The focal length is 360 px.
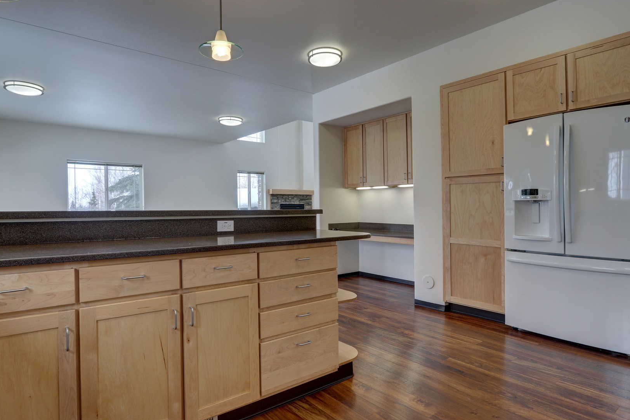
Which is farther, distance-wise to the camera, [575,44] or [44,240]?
[575,44]

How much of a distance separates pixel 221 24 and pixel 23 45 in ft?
8.28

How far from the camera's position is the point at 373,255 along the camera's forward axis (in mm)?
5304

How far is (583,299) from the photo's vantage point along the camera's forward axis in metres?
2.65

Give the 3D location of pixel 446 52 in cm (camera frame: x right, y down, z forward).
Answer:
(131, -157, 359)

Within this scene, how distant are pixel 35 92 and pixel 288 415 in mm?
5240

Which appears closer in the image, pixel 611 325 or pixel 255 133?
pixel 611 325

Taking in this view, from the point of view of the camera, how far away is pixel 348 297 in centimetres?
226

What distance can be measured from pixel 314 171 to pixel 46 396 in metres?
4.23

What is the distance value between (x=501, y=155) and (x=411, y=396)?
2.19m

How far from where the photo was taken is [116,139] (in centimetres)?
710

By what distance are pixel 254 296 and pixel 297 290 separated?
0.27 metres

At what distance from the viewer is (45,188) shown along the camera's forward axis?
21.1ft

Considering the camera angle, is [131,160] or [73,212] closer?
[73,212]

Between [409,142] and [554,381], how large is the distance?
3.00 meters

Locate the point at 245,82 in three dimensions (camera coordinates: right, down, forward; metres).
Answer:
(-0.95, -1.73, 4.76)

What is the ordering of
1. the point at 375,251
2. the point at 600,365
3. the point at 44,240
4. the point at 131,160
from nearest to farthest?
1. the point at 44,240
2. the point at 600,365
3. the point at 375,251
4. the point at 131,160

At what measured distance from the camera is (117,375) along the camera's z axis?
1378mm

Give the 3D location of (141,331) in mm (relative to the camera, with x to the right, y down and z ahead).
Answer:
(-710, 497, 1432)

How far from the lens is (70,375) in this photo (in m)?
1.28

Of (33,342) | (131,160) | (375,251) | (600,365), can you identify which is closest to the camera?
(33,342)

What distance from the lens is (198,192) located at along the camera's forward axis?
7949 millimetres

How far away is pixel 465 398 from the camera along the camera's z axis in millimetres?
1953
